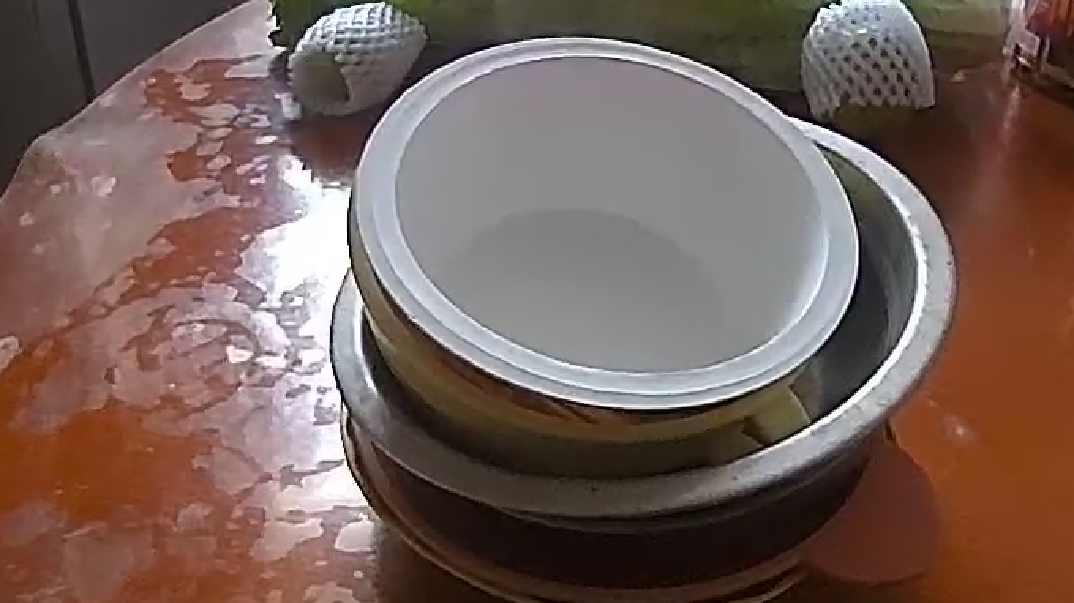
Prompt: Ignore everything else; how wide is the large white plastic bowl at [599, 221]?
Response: Approximately 4.3 inches.

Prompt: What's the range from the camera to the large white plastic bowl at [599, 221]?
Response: The depth is 9.8 inches.

